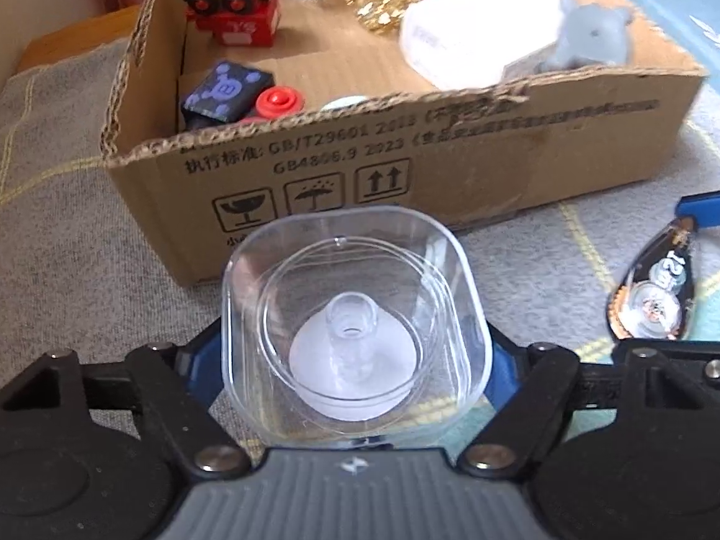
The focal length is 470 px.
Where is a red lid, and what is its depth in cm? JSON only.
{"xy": [274, 102], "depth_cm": 19.0}
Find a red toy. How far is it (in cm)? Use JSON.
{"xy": [229, 1], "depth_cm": 23.6}
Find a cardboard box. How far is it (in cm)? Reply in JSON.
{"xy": [460, 156], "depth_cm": 16.3}
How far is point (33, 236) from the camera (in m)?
0.198
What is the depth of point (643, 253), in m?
0.182
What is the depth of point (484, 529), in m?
0.045
